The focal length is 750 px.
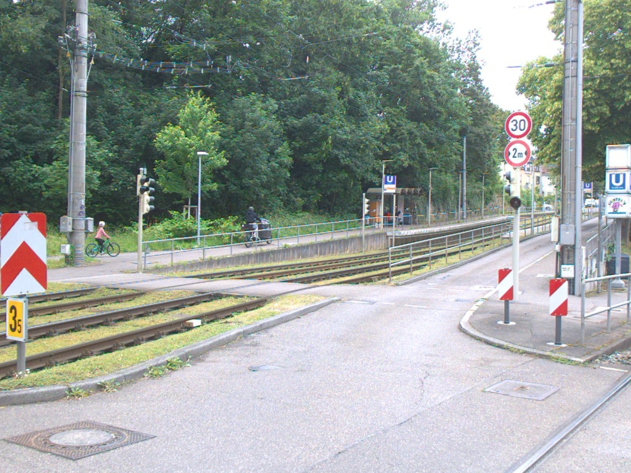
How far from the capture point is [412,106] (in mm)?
56481

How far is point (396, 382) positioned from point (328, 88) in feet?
136

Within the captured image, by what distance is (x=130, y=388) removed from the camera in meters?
7.17

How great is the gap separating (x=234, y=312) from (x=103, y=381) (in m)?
7.96

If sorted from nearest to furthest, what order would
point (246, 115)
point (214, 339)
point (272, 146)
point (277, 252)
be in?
point (214, 339), point (277, 252), point (246, 115), point (272, 146)

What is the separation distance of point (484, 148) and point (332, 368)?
2735 inches

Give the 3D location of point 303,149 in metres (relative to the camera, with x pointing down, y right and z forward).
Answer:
(-5.54, -0.80, 49.96)

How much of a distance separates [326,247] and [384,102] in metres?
21.9

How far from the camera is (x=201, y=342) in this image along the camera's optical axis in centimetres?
975

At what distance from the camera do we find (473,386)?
7.87m

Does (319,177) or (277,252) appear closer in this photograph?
(277,252)

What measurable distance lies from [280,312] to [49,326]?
4027 mm

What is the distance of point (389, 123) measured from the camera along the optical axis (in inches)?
2237

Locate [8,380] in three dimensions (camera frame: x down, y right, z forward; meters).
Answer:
(1.35, -3.04, 7.35)

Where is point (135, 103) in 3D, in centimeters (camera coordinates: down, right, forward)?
(-688, -978, 4043)

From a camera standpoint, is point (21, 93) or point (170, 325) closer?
point (170, 325)

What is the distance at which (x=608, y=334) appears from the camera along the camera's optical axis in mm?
12112

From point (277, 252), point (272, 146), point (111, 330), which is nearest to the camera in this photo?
point (111, 330)

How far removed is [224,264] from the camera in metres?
28.9

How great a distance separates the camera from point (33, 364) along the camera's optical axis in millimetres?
9161

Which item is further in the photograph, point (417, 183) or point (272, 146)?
point (417, 183)

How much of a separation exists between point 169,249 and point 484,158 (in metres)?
50.3

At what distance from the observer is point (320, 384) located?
7.70 metres
